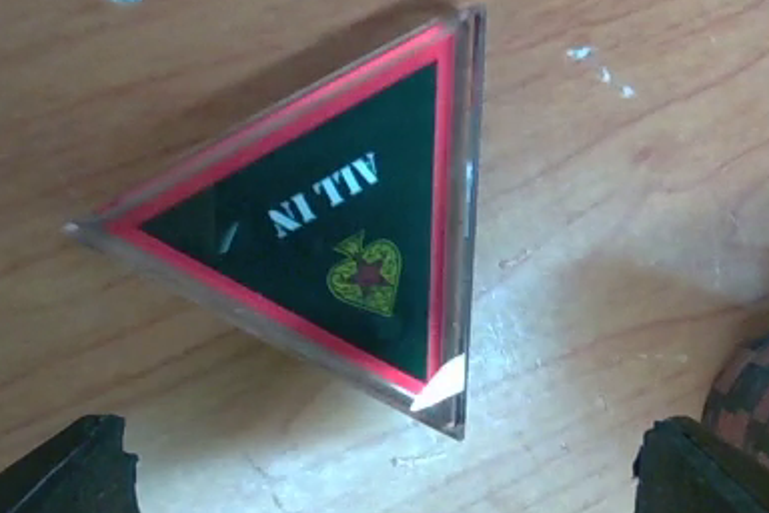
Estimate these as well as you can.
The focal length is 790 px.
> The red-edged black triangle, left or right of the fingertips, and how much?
Approximately 0.4 in left.
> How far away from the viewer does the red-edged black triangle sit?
I'd estimate 4.8 in.
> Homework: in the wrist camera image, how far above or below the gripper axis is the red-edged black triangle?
That's 0.6 in up, gripper frame.
